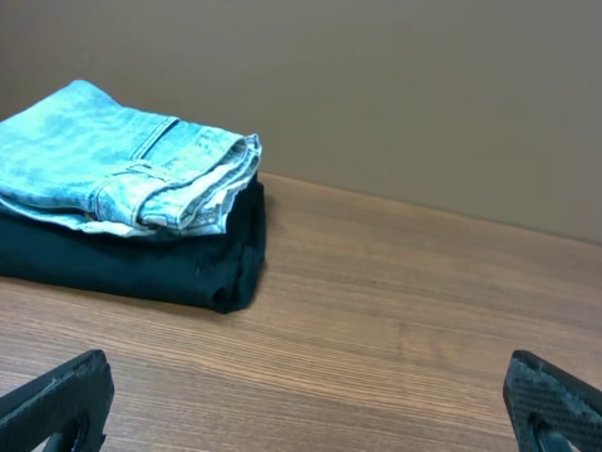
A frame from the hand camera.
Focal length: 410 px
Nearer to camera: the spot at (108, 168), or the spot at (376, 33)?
the spot at (108, 168)
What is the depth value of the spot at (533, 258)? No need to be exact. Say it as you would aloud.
fifty-five centimetres
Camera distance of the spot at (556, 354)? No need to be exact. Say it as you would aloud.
thirty-eight centimetres
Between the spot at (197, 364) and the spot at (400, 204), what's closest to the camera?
the spot at (197, 364)
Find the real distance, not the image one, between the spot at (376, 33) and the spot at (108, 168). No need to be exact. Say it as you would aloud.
thirty-five centimetres
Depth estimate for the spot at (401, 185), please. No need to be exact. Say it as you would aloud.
sixty-one centimetres
